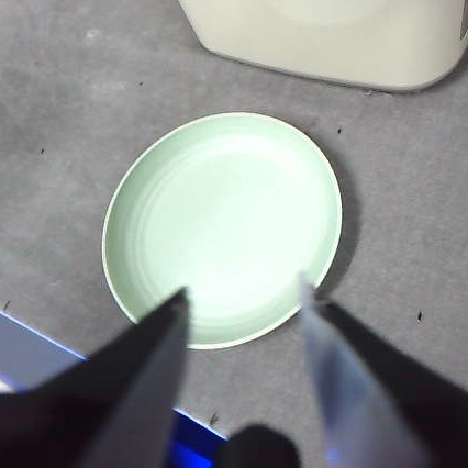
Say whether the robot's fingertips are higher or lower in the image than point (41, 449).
Higher.
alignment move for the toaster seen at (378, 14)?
Right 86 mm, then up 69 mm.
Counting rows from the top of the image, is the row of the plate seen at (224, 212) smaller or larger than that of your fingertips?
Smaller.
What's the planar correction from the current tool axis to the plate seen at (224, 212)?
Left 20 mm, then down 83 mm.
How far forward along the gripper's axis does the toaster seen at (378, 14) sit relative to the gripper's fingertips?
About 236 mm.
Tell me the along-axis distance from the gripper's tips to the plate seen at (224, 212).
About 263 mm.
